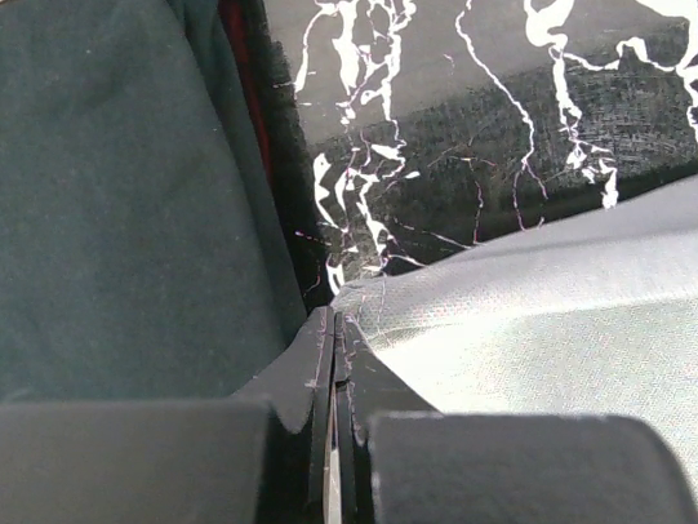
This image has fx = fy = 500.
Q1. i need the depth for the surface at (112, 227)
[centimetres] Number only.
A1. 21.7

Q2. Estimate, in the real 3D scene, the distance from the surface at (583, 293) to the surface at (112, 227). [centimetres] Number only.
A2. 19.7

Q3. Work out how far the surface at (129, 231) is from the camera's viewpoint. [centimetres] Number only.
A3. 21.4

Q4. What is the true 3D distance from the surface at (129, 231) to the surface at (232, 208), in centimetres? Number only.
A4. 5.2

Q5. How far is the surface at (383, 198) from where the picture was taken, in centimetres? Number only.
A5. 24.1

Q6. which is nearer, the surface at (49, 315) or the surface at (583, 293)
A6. surface at (583, 293)

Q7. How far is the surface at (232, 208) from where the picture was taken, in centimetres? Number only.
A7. 19.7

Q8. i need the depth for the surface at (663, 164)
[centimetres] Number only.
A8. 21.3

